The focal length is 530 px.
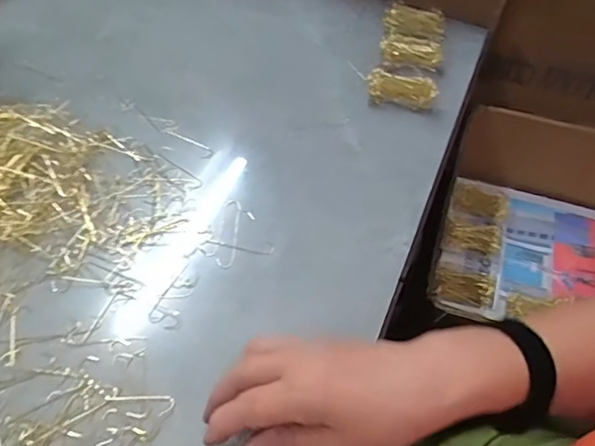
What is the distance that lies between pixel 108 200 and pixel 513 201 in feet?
1.86

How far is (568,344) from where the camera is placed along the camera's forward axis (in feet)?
1.12

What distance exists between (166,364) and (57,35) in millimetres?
448

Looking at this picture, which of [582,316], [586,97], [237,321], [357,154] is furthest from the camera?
[586,97]

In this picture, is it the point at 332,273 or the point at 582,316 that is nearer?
the point at 582,316

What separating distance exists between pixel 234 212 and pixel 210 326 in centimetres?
11.5

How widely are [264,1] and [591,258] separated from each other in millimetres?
549

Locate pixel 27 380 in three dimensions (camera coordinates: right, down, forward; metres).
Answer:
(-0.190, 0.111, 0.376)

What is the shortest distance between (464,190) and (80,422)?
23.57 inches

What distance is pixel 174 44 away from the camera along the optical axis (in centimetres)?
60.0

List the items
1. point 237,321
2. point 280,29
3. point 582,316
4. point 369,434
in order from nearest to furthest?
point 369,434 < point 582,316 < point 237,321 < point 280,29

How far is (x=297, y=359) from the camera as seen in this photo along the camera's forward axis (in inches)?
12.44

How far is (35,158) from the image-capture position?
1.589ft

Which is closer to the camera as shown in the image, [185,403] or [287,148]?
[185,403]

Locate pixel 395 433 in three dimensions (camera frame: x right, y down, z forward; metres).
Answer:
(0.055, 0.118, 0.300)

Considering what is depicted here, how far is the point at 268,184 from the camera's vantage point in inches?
20.00

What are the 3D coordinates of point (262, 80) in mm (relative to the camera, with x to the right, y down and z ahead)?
(-38, -154, 575)

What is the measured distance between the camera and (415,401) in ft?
0.99

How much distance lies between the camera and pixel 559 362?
1.116ft

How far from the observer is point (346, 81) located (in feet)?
2.01

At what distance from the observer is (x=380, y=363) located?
313mm

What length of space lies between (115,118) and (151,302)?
0.22m

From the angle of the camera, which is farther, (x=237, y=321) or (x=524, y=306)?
(x=524, y=306)
